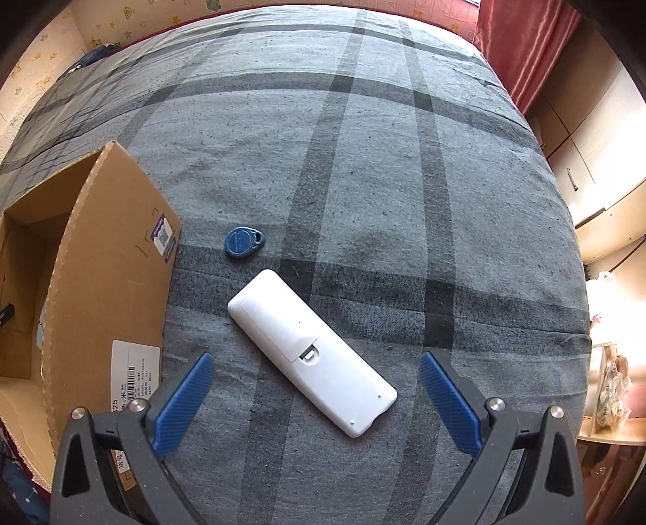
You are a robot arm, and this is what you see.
When the blue key fob and the white remote are compared by distance to the camera, the closer is the white remote.
The real width of the blue key fob is roughly 32mm.
Taking depth into account, the blue key fob near x=243, y=241 and the white remote near x=344, y=387 are 134mm apart.
